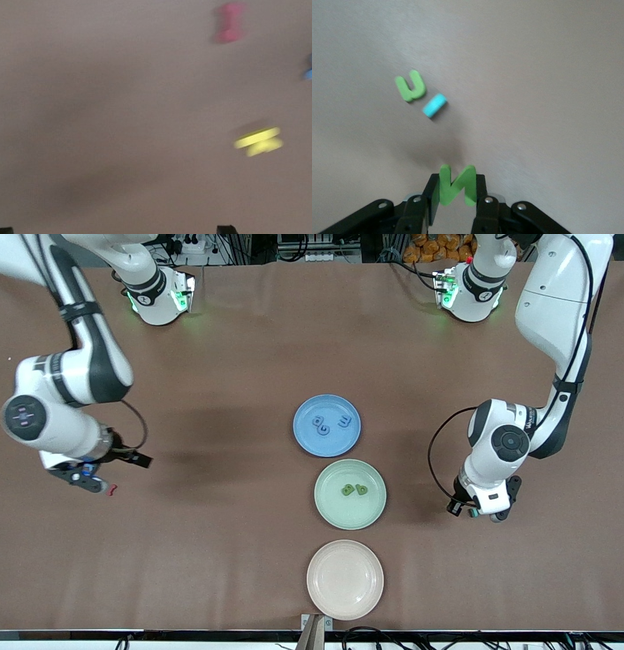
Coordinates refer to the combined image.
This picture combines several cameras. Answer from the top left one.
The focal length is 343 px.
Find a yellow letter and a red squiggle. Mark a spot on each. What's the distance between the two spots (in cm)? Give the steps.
Yellow letter: at (260, 140), depth ≈ 32.8 cm
Red squiggle: at (230, 22), depth ≈ 30.2 cm
Gap in the image plane ≈ 11.3 cm
Depth gap = 32.8 - 30.2 = 2.6 cm
Distance = √(gap in the image plane² + depth gap²) = √(11.3² + 2.6²) = 11.6 cm
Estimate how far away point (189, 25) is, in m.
0.303
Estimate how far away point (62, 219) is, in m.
0.336
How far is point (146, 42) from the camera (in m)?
0.303
